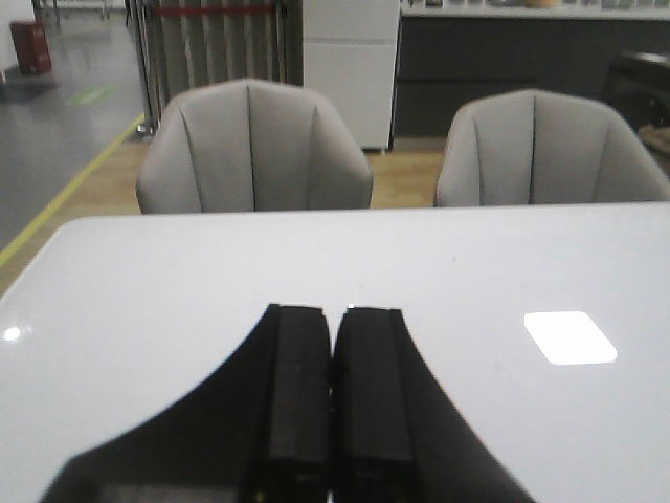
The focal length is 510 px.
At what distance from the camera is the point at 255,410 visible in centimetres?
7.8

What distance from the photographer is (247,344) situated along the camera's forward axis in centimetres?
9.8

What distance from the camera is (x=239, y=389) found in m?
0.083

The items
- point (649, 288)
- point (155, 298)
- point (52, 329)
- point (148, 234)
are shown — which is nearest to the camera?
point (52, 329)

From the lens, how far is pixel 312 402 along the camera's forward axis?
83 millimetres

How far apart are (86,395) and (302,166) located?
75.7 centimetres

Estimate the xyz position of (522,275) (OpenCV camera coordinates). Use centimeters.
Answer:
(27.5, 6.9, 75.8)

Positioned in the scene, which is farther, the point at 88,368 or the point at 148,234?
the point at 148,234

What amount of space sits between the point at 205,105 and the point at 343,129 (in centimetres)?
31.4

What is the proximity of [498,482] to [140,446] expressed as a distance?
1.85 inches

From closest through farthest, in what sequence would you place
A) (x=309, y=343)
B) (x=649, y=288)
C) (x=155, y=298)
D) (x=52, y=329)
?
(x=309, y=343)
(x=52, y=329)
(x=155, y=298)
(x=649, y=288)

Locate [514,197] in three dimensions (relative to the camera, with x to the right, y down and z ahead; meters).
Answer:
(0.403, -0.069, 1.162)

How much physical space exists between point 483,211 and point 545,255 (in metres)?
0.174

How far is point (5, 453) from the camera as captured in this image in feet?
1.535

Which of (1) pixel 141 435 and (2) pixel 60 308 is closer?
(1) pixel 141 435

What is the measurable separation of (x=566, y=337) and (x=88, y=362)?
0.561 metres

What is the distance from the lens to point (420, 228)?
0.889m

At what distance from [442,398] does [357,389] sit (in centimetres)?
1.4

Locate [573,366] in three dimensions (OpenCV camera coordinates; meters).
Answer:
(0.269, 0.156, 0.586)

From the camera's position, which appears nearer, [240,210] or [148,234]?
[148,234]

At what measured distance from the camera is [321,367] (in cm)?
9.2

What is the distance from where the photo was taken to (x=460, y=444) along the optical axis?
7.5cm

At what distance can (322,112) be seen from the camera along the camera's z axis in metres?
1.186
